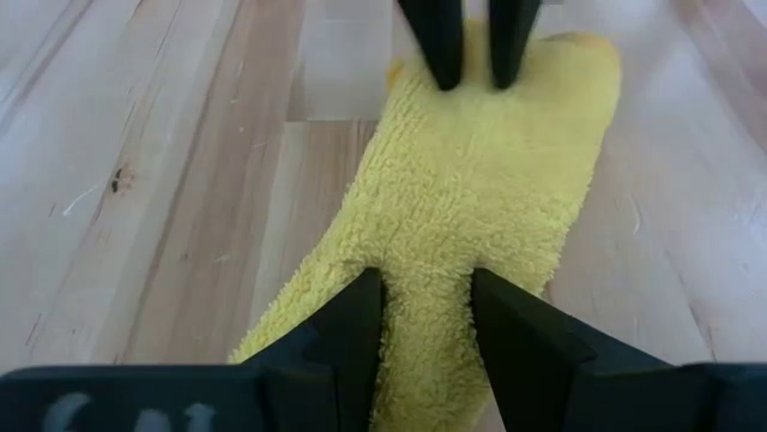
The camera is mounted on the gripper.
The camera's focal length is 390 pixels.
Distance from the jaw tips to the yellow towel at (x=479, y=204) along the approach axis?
Approx. 0.8cm.
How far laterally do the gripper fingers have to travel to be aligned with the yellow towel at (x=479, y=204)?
Right by 1.6cm.
